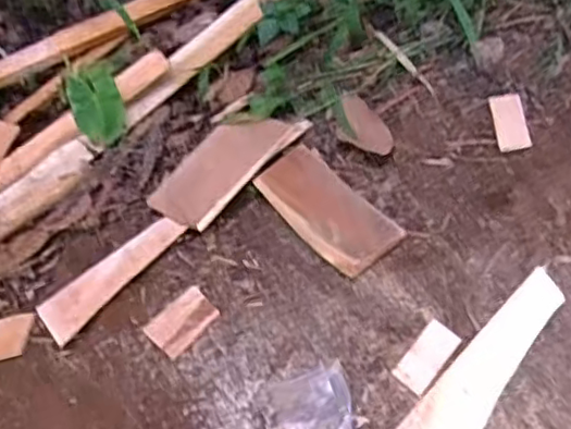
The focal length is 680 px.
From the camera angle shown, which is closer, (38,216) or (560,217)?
(560,217)

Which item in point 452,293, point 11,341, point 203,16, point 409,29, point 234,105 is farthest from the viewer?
point 203,16

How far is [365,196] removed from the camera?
0.793 meters

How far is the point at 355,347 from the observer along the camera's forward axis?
0.704 metres

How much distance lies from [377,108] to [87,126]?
1.377 ft

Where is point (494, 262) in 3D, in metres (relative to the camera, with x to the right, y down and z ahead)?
(0.229, 0.053, 0.730)

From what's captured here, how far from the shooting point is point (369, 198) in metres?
0.792

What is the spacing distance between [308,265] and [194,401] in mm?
189

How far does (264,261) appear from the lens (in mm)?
780

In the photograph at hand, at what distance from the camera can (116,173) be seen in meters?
0.945

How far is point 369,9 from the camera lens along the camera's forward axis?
966mm

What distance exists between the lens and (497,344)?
0.514 metres

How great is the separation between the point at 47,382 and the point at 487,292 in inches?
18.88

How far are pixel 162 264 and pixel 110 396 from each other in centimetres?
15.8

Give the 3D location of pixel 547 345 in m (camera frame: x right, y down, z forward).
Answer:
(0.275, 0.138, 0.696)

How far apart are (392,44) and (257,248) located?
338 millimetres

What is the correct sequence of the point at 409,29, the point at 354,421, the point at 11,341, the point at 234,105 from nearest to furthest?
the point at 354,421
the point at 11,341
the point at 409,29
the point at 234,105

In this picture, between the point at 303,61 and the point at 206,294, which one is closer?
the point at 206,294

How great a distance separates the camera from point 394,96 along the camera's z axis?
852mm

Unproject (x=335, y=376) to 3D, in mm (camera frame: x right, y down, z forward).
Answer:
(48, 155, 650)

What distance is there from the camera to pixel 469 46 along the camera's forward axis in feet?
2.824

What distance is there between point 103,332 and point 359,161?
355 mm

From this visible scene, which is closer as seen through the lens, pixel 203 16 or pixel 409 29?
pixel 409 29
